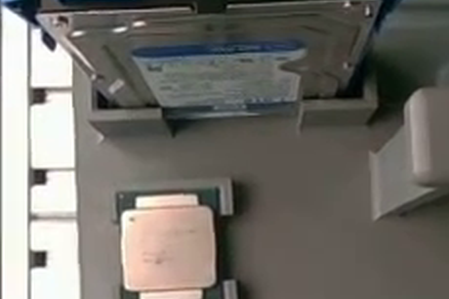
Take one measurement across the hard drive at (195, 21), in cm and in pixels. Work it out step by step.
Real size ~ 10.5 cm
Edges: (40, 25), (386, 17)
Apparent size = sqrt((386 - 40)**2 + (25 - 17)**2) = 346 px
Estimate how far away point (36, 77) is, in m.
0.377
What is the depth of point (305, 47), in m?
0.260
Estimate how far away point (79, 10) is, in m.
0.221
